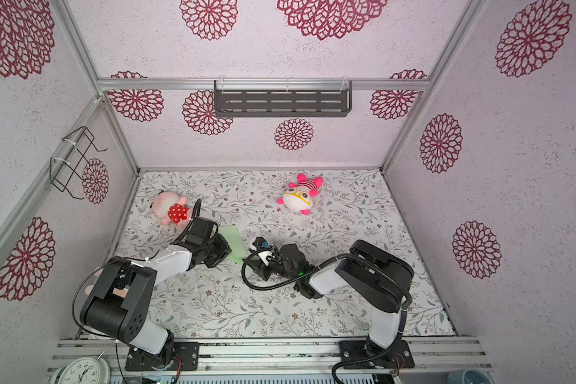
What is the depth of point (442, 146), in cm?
93.1
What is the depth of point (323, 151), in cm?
123.0
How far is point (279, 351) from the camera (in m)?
0.776
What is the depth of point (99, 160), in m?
0.998
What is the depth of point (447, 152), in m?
0.907
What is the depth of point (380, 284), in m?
0.501
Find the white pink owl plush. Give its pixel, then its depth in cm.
(298, 197), 104.0 cm
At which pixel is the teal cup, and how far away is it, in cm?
(464, 376), 66.4 cm
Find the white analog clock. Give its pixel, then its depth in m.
(84, 369), 0.698 m
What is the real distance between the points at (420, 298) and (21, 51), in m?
1.337
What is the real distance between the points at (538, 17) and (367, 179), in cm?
69.4
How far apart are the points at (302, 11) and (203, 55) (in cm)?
33.8
